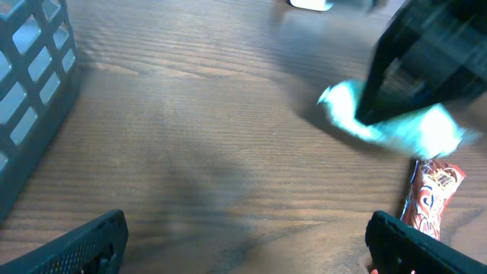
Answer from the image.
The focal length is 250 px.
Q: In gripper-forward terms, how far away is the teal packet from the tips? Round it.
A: 0.14 m
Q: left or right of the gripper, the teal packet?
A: Right
